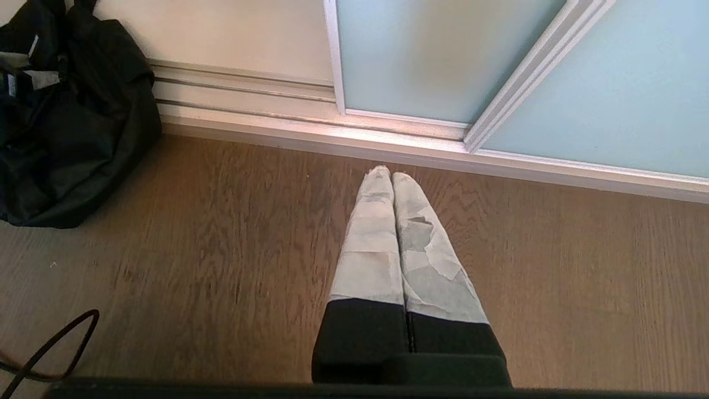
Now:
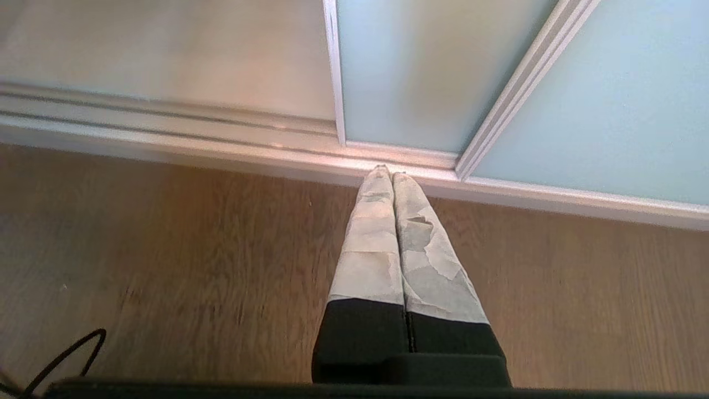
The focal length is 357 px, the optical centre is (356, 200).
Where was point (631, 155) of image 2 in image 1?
[662, 129]
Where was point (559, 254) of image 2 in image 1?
[569, 230]
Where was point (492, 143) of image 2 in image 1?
[508, 115]
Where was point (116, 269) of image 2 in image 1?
[107, 245]
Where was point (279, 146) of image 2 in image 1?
[273, 114]
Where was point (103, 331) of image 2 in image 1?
[96, 312]
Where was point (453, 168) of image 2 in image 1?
[461, 140]
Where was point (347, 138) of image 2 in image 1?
[346, 107]
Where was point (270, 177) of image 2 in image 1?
[265, 147]
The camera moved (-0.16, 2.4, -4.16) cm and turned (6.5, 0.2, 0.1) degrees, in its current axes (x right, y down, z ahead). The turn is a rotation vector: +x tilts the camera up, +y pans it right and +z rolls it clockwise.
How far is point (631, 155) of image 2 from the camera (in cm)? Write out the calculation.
Same point in image 1: (662, 129)
Lens distortion: small
With the camera's turn undone = (662, 129) rotated by (-6.5, -0.2, -0.1) degrees = (655, 170)
Shift in x = 655 - 631 = 24 px
Pixels from centre = 655 - 356 = 299 px
Depth = (focal length · move right - pixels from centre · move ahead) / shift = (357 · (-0.16) - 299 · (-4.16)) / 24 = (-57.12 - (-1243.84)) / 24 = 1186.72 / 24 = 49.4 cm
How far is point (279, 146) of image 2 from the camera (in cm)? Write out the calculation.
Same point in image 1: (273, 114)
Lens distortion: small
With the camera's turn undone = (273, 114) rotated by (-6.5, -0.2, -0.1) degrees = (273, 156)
Shift in y = 156 - 146 = 10 px
Pixels from centre = 156 - 200 = -44 px
Depth = (focal length · move down - pixels from centre · move ahead) / shift = (357 · 2.4 - (-44) · (-4.16)) / 10 = (856.8 - 183.04) / 10 = 673.76 / 10 = 67.4 cm
